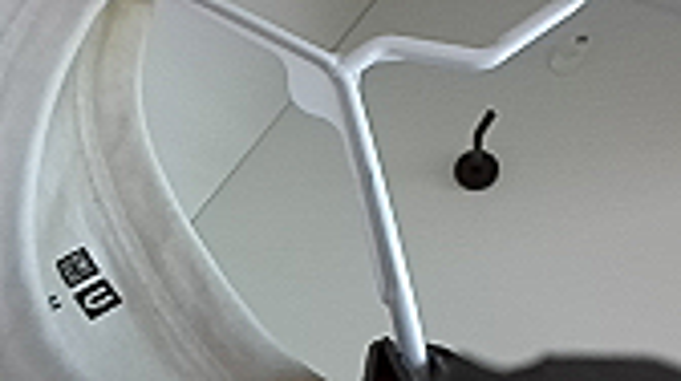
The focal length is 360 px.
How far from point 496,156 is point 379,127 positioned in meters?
0.136

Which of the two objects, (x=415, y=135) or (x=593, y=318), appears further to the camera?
(x=415, y=135)

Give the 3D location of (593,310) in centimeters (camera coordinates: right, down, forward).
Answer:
(22.1, 9.4, 31.0)

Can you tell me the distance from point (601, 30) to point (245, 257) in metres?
0.458

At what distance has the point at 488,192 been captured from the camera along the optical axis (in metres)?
0.370

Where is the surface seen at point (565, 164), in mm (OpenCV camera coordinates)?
(226, -36, 356)

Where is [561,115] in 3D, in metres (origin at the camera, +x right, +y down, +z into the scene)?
(0.231, -0.087, 0.372)

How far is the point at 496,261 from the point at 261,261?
0.800 feet

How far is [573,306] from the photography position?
1.035 feet

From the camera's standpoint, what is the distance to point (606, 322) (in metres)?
0.305

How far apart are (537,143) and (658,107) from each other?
4.43 inches

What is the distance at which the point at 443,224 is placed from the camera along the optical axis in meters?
0.373

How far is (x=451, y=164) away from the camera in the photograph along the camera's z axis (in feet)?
1.284

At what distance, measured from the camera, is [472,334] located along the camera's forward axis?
33.1 centimetres

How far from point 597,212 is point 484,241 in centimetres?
10.3

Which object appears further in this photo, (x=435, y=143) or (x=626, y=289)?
(x=435, y=143)

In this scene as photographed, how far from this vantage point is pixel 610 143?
0.350 meters

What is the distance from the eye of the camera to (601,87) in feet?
1.206

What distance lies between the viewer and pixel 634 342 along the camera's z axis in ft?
0.973

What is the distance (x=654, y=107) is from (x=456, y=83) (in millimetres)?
189
